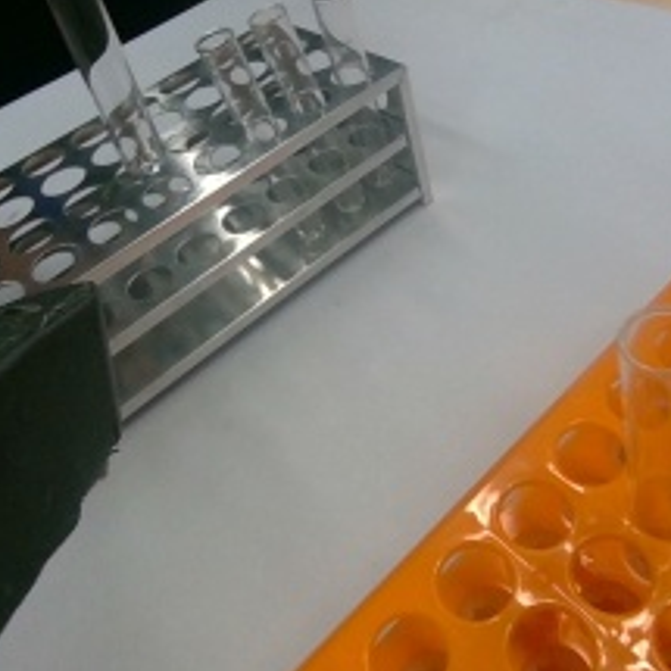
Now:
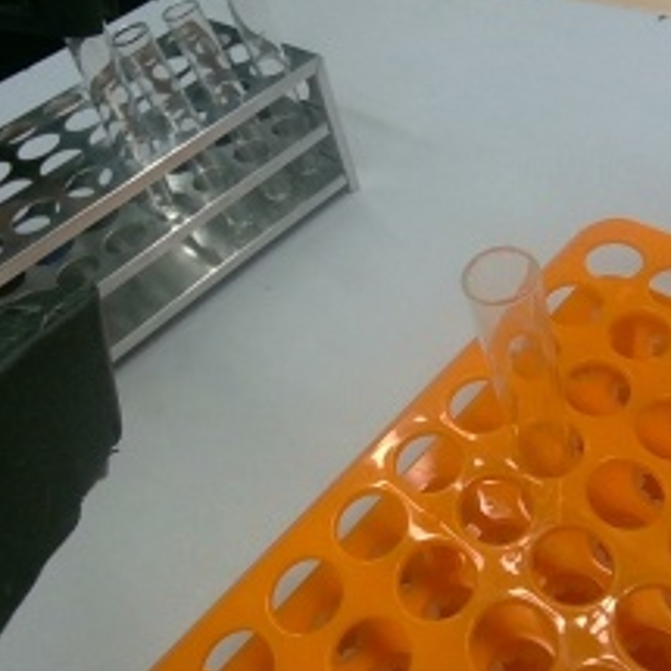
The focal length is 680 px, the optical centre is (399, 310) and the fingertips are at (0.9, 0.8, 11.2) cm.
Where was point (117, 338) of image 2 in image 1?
[183, 353]
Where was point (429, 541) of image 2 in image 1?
[539, 606]
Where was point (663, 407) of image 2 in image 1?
out of view
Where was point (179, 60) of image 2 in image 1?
[258, 65]
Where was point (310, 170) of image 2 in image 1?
[383, 181]
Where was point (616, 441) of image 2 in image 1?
out of view
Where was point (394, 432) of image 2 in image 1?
[497, 477]
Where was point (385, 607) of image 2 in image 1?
out of view
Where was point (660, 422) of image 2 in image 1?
out of view
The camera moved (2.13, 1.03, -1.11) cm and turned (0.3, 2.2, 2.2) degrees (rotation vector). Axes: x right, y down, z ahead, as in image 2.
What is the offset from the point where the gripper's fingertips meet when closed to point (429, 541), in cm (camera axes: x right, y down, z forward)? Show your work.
Same point in image 1: (539, 606)
Lens distortion: small
With the camera's turn undone = (539, 606) rotated by (-0.3, -2.2, -2.2) degrees = (524, 603)
Shift in x = 524 - 429 = 95 px
Pixels from centre = 524 - 399 = 125 px
Depth = (focal length * move right - pixels from centre * move ahead) / shift = (680 * 2.13 - 125 * (-1.11)) / 95 = (1448.4 - (-138.75)) / 95 = 1587.15 / 95 = 16.7 cm
Right of the camera = (x - centre x) * depth / focal length = (429 - 399) * 16.7 / 680 = 0.7 cm
Down from the camera = (y - centre y) * depth / focal length = (541 - 310) * 16.7 / 680 = 5.7 cm
Offset = (right, down, depth) - fingertips = (0.7, 5.7, 16.7) - (0.9, 0.8, 11.2) = (-0.2, 4.9, 5.5) cm
Would closing now pinch that exact spot? no
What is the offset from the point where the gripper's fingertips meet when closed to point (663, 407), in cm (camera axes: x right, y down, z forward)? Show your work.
Same point in image 1: out of view, so can't triangulate
Depth: about 17.9 cm
Right of the camera = (x - centre x) * depth / focal length = (663 - 399) * 17.9 / 680 = 6.9 cm
Down from the camera = (y - centre y) * depth / focal length = (407 - 310) * 17.9 / 680 = 2.6 cm
Offset = (right, down, depth) - fingertips = (6.9, 2.6, 17.9) - (0.9, 0.8, 11.2) = (6.0, 1.8, 6.7) cm
Would closing now pinch that exact spot? no
